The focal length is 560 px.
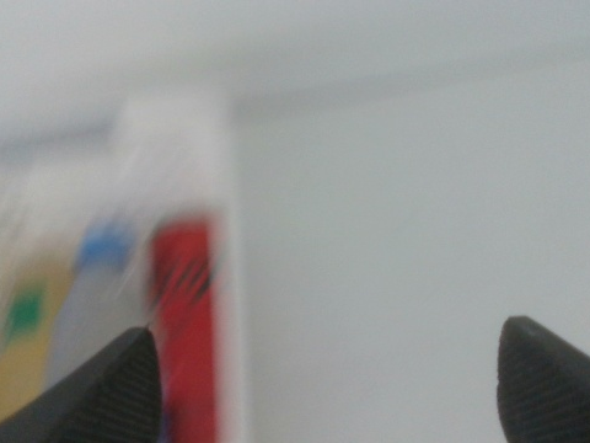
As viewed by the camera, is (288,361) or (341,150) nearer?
(288,361)

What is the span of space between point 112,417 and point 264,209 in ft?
1.190

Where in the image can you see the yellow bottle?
(21, 351)

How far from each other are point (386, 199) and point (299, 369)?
0.151m

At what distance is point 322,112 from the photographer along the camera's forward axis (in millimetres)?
484

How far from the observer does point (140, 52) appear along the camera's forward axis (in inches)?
15.12

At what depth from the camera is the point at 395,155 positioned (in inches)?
18.24

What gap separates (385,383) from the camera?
0.393 meters

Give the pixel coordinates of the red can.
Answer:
[184, 325]

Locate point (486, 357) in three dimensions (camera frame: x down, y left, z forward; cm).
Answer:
(9.7, -13.7, 39.5)

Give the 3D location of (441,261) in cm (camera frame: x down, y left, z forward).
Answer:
(3.1, -11.3, 42.5)

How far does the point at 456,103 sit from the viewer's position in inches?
18.80

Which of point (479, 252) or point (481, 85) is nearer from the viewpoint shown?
point (479, 252)

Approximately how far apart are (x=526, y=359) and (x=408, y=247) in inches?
13.07

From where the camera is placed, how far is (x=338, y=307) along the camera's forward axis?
41.7 centimetres

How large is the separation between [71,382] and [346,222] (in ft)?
1.184

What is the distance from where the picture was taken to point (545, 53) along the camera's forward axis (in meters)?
0.460

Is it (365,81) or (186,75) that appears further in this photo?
(365,81)

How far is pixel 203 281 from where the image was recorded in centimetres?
38.0
